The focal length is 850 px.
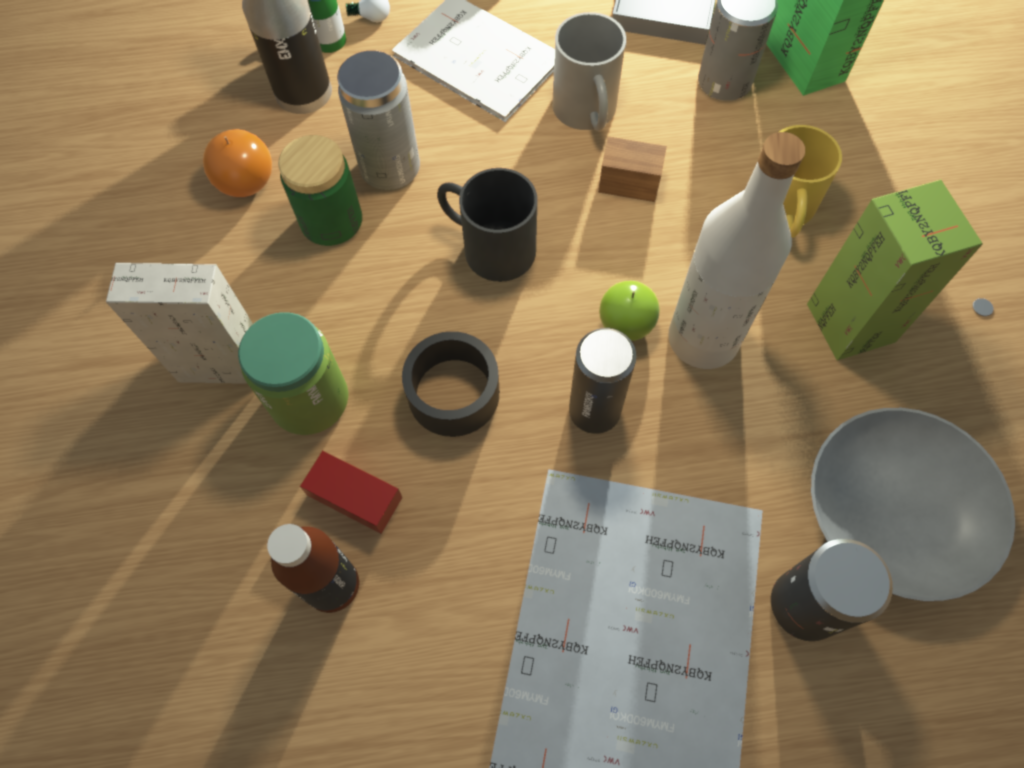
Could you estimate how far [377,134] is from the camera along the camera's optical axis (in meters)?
0.89

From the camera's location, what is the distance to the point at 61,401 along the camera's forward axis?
0.88 metres

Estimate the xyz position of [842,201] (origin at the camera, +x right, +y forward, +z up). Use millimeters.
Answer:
(375, 964, 207)

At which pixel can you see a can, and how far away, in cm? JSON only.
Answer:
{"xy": [832, 591], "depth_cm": 66.7}

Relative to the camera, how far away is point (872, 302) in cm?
78.6

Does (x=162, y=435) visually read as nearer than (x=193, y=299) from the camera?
No

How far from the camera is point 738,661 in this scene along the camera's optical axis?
76.3 centimetres

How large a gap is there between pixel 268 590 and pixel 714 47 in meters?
0.76

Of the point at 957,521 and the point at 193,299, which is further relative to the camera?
the point at 957,521

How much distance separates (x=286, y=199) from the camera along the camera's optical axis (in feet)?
3.20

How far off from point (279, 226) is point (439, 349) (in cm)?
25.8

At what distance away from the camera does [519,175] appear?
2.848 ft

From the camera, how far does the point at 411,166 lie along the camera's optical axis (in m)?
0.96

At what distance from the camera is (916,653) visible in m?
0.76

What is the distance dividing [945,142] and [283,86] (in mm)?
776

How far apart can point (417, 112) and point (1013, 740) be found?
88.8cm

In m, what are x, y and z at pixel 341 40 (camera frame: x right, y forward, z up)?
(-0.213, 1.058, 0.428)

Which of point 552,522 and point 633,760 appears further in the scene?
point 552,522
